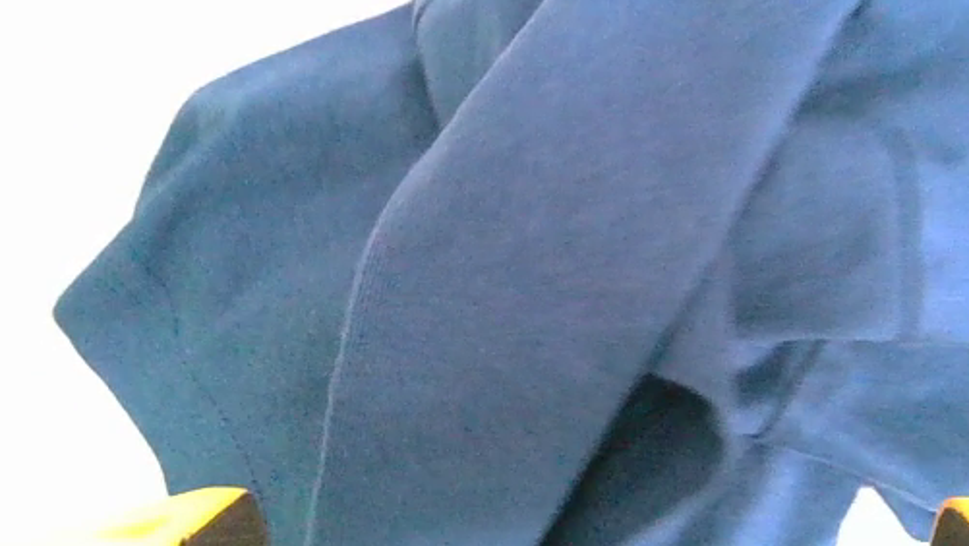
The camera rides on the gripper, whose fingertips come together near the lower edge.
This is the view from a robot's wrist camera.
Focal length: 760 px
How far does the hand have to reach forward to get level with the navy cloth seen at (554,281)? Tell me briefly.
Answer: About 0.035 m, forward only.
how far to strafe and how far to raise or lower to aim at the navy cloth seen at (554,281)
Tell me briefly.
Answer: 0.007 m left and 0.016 m up.
